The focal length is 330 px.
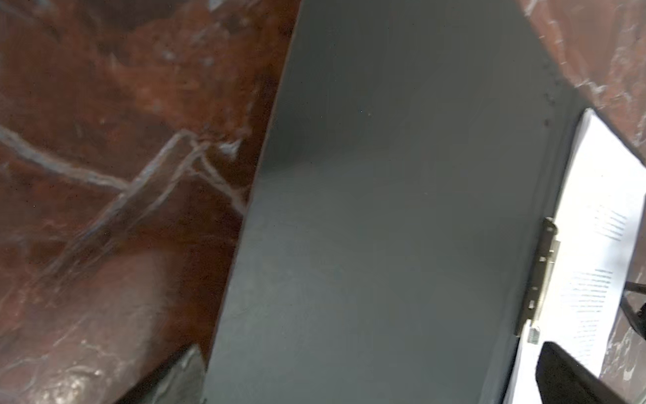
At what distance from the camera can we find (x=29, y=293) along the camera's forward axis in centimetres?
11.6

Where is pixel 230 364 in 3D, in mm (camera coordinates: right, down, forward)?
(-35, 60, 147)

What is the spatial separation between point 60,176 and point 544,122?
0.277 m

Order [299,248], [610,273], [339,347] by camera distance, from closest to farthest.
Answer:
1. [299,248]
2. [339,347]
3. [610,273]

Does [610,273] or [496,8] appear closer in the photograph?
[496,8]

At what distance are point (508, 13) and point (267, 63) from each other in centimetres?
15.7

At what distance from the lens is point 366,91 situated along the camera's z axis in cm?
14.5

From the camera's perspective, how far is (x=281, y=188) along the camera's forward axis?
13.8cm

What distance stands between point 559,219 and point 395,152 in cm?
20.8

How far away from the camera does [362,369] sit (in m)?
0.183

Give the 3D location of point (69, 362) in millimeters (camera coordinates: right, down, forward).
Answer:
(-80, 48, 126)

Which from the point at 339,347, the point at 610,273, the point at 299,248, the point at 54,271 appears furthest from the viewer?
the point at 610,273

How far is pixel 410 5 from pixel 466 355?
220 mm

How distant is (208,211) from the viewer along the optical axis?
0.134 metres

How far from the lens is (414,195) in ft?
0.567

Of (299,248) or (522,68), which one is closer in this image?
(299,248)

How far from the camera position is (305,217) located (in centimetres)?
14.7

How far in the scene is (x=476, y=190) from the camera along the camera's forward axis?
200mm

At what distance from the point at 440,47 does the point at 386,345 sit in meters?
0.153

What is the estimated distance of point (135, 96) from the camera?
0.376 ft

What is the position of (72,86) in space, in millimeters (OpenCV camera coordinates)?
(-72, -32, 107)

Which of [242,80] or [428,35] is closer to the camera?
[242,80]

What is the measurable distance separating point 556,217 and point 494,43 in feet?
0.548
